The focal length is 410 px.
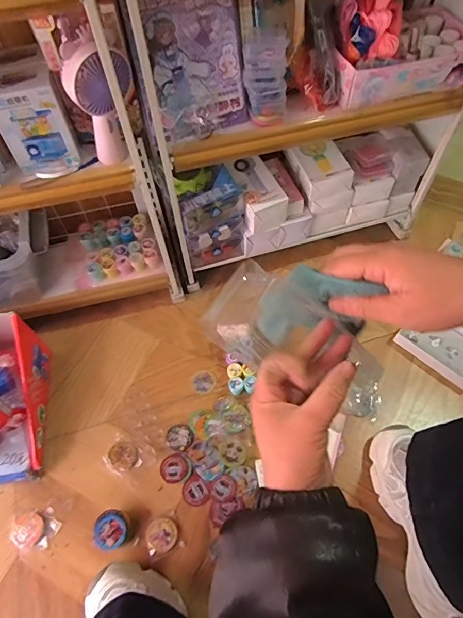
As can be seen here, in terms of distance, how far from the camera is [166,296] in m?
0.814

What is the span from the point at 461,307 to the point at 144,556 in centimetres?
56.9

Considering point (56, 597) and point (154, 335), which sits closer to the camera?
point (56, 597)

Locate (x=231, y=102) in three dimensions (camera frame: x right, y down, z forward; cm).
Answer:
(-0.1, -29.0, 58.0)

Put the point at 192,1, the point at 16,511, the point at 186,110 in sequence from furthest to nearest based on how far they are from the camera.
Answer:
the point at 16,511 > the point at 186,110 > the point at 192,1

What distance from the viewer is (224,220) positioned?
0.718m

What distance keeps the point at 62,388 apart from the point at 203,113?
52.8 centimetres

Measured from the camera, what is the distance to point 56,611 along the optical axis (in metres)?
0.576

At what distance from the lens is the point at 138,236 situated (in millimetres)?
776

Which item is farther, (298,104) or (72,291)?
(72,291)

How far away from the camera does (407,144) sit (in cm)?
74.9

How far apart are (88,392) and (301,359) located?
521 millimetres

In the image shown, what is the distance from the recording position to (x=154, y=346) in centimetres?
77.8

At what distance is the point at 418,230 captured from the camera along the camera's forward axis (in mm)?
898

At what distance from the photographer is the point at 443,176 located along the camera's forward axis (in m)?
0.979

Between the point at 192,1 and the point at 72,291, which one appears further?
the point at 72,291

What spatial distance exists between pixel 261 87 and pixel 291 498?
50.5cm

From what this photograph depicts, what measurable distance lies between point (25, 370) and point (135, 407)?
191mm

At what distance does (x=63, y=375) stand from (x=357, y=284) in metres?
0.623

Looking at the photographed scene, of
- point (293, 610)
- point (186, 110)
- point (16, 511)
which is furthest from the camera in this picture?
point (16, 511)

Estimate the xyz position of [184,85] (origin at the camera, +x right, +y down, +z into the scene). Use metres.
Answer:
(-0.062, -0.297, 0.548)

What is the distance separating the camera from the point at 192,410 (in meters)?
0.716

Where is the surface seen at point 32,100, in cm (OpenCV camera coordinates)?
(-23.3, -24.4, 47.8)
